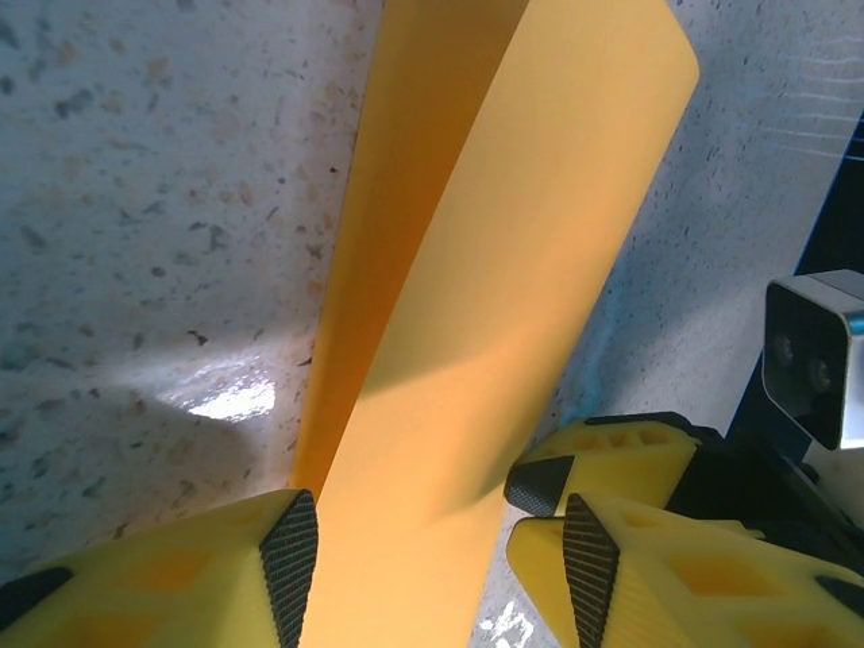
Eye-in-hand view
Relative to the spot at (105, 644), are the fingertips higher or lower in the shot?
Higher.
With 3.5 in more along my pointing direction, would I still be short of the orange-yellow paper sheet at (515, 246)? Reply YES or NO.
NO.
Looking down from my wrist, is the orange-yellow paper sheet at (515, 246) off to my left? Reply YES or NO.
NO.
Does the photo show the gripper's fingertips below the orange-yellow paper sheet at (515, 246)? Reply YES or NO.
YES.
